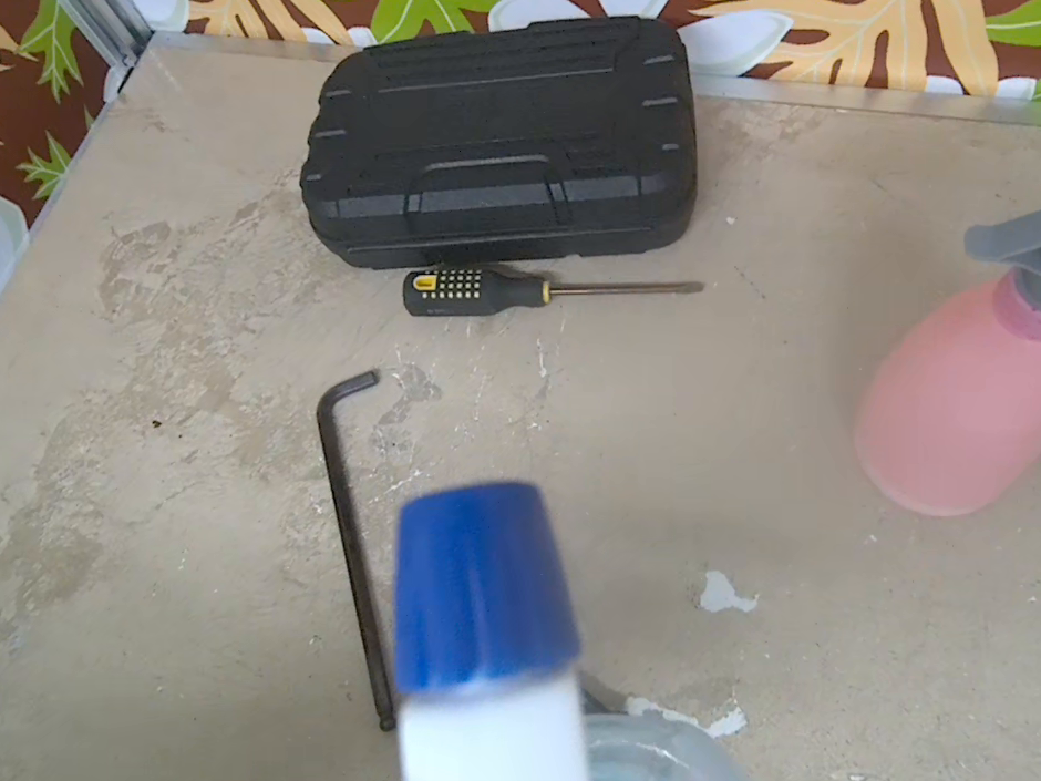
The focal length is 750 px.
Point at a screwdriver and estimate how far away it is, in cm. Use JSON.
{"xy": [454, 291], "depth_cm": 47.3}
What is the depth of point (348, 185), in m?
0.460
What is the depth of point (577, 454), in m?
0.445
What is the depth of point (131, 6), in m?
0.664
